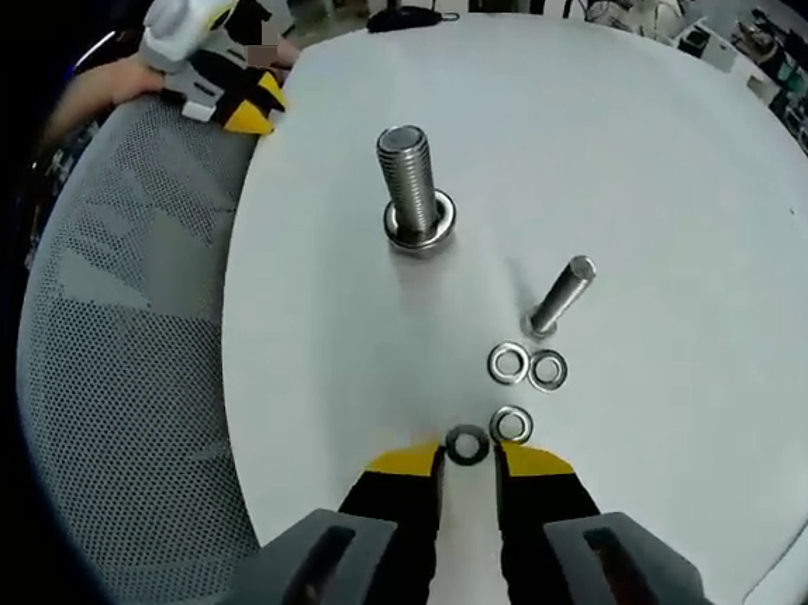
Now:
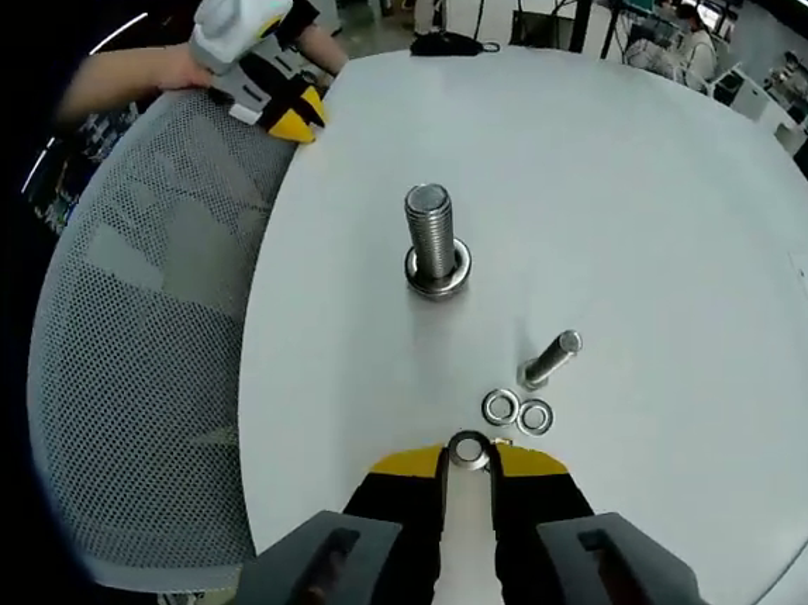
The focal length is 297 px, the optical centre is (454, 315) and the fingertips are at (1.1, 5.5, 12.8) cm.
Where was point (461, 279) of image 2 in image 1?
[446, 228]
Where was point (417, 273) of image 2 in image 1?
[398, 229]
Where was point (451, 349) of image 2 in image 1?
[444, 306]
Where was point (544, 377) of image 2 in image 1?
[552, 322]
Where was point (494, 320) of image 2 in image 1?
[487, 270]
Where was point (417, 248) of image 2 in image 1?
[395, 199]
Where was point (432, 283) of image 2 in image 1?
[416, 237]
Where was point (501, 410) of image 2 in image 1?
[510, 365]
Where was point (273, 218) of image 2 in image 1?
[241, 213]
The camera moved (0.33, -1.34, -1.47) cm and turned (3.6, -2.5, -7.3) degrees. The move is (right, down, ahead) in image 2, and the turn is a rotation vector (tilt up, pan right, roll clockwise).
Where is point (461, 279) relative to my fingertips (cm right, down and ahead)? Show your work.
In image 1: (446, 228)
Lens distortion: small
With the camera's turn undone = (446, 228) rotated by (-3.6, 2.5, 7.3) degrees = (469, 248)
Shift in y = 248 - 279 = -31 px
Pixels from centre = 248 - 315 = -67 px
Depth = (focal length × move down - pixels from centre × move ahead) / shift = (297 × (-1.34) - (-67) × (-1.47)) / (-31) = (-397.98 - 98.49) / (-31) = -496.47 / (-31) = 16.0 cm
Right of the camera = (x - centre x) × depth / focal length = (461 - 454) × 16.0 / 297 = 0.4 cm
Down from the camera = (y - centre y) × depth / focal length = (279 - 315) × 16.0 / 297 = -1.9 cm
From the fingertips = (right, down, depth) - fingertips = (0.4, -1.9, 16.0) - (1.1, 5.5, 12.8) = (-0.7, -7.4, 3.2) cm
Is that point where the fingertips would close? no
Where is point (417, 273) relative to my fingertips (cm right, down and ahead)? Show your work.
In image 1: (398, 229)
Lens distortion: too large to triangulate
Estimated depth ≈ 15.8 cm
Right of the camera = (x - centre x) × depth / focal length = (417 - 454) × 15.8 / 297 = -2.0 cm
Down from the camera = (y - centre y) × depth / focal length = (273 - 315) × 15.8 / 297 = -2.2 cm
From the fingertips = (right, down, depth) - fingertips = (-2.0, -2.2, 15.8) - (1.1, 5.5, 12.8) = (-3.1, -7.7, 3.0) cm
Is that point where the fingertips would close? no
